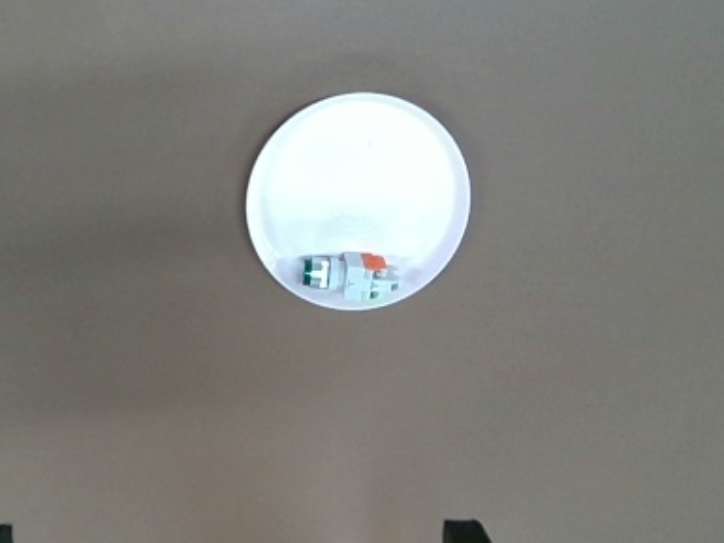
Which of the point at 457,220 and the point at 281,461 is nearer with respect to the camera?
the point at 457,220

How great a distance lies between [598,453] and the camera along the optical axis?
0.747 meters

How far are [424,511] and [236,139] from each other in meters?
0.419

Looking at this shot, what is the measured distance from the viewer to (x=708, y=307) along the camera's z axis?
703 mm

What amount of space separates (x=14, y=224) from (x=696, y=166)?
0.580 meters

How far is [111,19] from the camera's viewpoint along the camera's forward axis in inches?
21.20

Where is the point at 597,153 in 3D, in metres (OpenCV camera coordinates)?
(0.195, -0.099, 0.634)

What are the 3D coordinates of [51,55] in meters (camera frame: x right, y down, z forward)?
(-0.241, -0.168, 0.540)

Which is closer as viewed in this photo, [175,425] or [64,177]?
[64,177]

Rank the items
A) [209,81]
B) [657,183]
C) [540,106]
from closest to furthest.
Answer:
[209,81], [540,106], [657,183]

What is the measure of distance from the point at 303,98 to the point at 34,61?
0.698 ft

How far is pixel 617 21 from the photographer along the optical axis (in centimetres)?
59.7

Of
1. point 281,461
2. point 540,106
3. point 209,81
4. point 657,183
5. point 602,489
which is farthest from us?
point 602,489

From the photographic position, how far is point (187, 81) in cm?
56.3

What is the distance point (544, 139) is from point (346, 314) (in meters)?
0.223

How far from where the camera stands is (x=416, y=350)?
2.224 ft

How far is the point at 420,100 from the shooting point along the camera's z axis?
23.49 inches

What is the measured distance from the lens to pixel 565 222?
65.3 cm

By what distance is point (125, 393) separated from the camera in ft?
2.137

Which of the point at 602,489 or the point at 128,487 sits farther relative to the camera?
the point at 602,489

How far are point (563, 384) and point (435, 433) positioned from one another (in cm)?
12.9

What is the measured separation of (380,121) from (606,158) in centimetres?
19.6

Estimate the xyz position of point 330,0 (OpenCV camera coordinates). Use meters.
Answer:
(-0.025, -0.208, 0.559)
